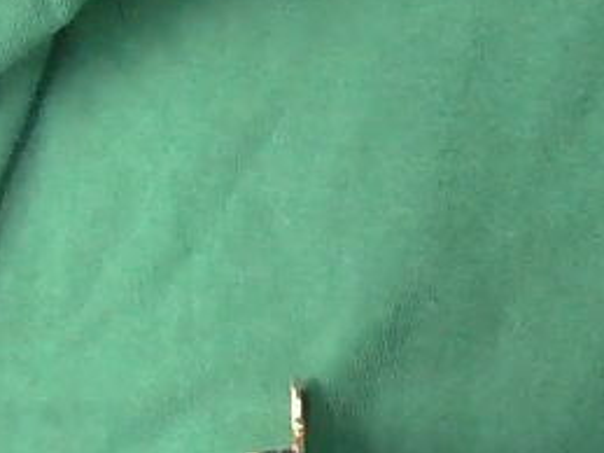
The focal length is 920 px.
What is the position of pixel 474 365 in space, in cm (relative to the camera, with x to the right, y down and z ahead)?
(2.8, 2.3, 14.9)

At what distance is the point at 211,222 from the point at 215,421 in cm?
3.8

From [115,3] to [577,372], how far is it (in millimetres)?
105

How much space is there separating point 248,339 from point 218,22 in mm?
56

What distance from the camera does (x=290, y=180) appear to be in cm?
16.3

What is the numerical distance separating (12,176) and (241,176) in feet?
0.18

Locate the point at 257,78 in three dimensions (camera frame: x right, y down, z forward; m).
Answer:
(-0.008, -0.025, 0.164)

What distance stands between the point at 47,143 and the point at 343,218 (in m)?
0.07

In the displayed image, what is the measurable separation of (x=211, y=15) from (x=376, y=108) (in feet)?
0.12

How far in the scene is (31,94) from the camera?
18.3 centimetres

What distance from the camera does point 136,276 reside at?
0.18 metres

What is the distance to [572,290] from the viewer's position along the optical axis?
0.461 feet

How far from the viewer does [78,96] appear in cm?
18.2

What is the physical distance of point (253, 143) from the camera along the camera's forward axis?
16.6 centimetres

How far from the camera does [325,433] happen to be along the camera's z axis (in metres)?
0.16

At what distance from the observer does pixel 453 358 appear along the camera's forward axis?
0.15 m

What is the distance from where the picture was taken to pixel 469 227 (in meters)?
0.15

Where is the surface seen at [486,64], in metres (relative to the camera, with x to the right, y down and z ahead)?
(0.028, -0.024, 0.145)
